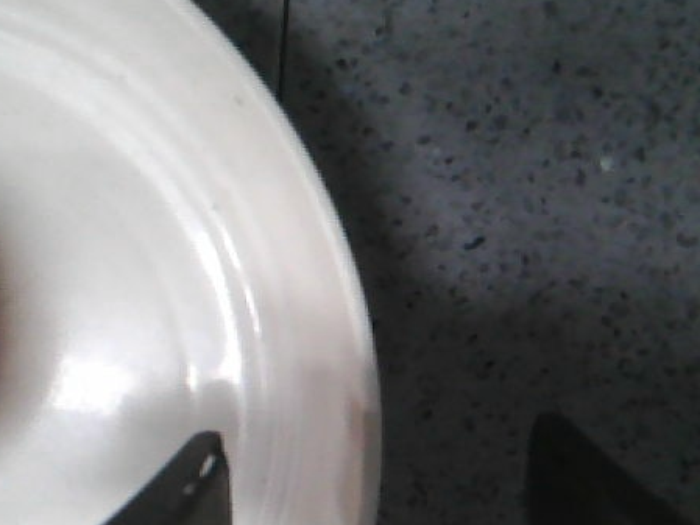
From this vantage point, how far off is the spot at pixel column 125, row 226? Answer: 6.2 inches
Distance between the spot at pixel column 86, row 268 and the spot at pixel column 78, row 394 please Answer: 1.0 inches
The spot at pixel column 63, row 516 — depth? Answer: 6.3 inches
How far does the spot at pixel column 78, row 394 lie from the point of view of this shot? Answer: 6.3 inches
I want to know how far the spot at pixel column 2, row 59 is from the camera. Answer: 6.1 inches
Distance from camera to the spot at pixel column 86, row 268 minus distance to the spot at pixel column 597, row 457: what is it? Answer: 2.4 inches
What's the distance between the spot at pixel column 63, row 516 and the spot at pixel column 597, row 457? Answer: 4.4 inches
So how far away from us is the spot at pixel column 53, row 245 in this picture? Answer: 6.3 inches
